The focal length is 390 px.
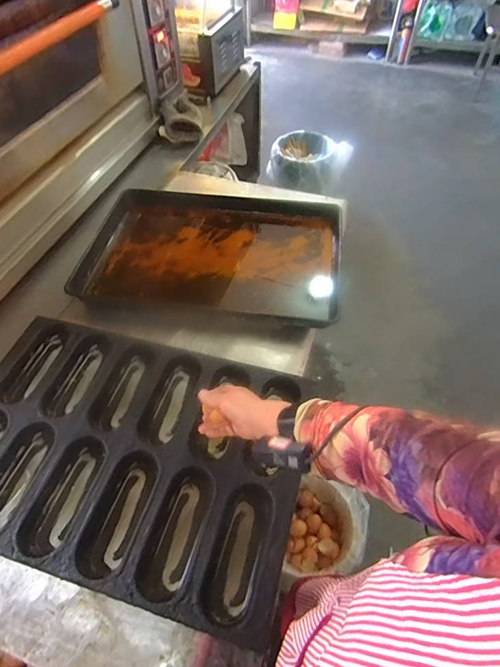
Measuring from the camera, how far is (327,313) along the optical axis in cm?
81.6

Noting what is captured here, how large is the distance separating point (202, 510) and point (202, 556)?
0.07 m

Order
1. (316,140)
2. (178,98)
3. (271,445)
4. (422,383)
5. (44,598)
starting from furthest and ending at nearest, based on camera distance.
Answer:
(316,140) → (422,383) → (178,98) → (44,598) → (271,445)

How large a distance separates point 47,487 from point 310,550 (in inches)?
29.15

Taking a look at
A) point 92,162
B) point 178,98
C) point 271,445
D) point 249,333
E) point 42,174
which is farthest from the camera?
point 178,98

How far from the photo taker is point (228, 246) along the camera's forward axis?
0.99 m

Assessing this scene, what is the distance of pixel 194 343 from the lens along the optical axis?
2.750 feet

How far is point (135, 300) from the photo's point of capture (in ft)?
2.91

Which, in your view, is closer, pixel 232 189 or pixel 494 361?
pixel 232 189

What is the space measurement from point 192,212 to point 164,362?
19.82 inches

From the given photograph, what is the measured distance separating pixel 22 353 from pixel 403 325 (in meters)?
1.64

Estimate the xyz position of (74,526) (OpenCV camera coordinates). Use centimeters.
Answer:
(-26.3, 28.9, 58.0)

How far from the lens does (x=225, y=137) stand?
6.812 ft

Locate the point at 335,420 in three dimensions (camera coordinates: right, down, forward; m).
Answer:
(0.097, 0.099, 0.439)

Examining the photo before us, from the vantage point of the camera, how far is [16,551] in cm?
55.2

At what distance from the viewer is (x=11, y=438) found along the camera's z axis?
66.1 centimetres

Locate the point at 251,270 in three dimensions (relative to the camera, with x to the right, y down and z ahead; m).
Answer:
(0.004, -0.151, 0.934)

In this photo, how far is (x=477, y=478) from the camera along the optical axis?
0.28 meters

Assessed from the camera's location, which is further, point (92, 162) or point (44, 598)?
point (92, 162)

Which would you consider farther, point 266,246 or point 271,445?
point 266,246

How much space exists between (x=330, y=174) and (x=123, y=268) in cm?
145.7

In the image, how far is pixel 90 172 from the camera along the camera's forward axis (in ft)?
3.74

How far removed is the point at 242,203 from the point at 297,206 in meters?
0.15
